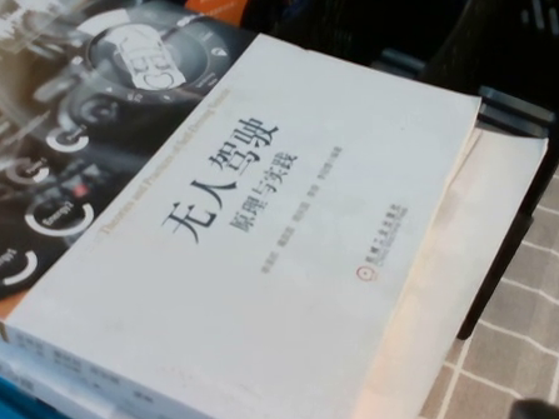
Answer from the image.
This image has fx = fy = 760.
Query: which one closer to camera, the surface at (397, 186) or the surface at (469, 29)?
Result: the surface at (397, 186)
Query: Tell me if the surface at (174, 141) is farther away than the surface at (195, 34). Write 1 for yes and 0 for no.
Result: 0
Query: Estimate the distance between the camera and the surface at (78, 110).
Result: roughly 300 mm
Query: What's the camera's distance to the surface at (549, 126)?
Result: roughly 584 mm
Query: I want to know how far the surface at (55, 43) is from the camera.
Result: roughly 328 mm
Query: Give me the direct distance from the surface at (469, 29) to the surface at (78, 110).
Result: roughly 260 mm
